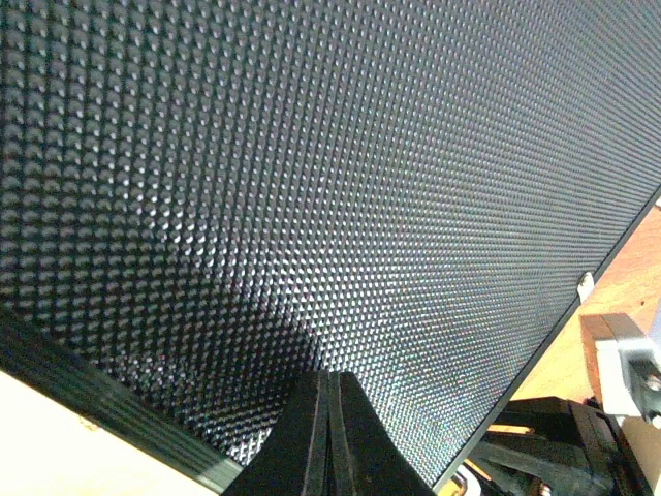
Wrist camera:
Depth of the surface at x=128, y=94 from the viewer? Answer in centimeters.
6.1 cm.
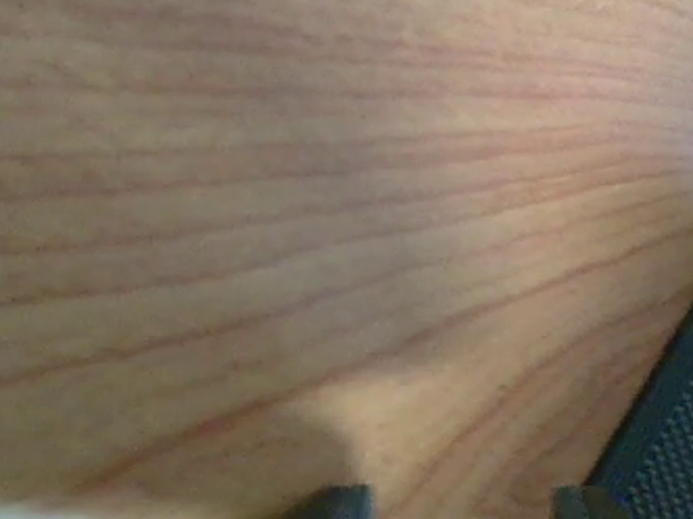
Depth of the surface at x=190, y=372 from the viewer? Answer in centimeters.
7.6 cm.
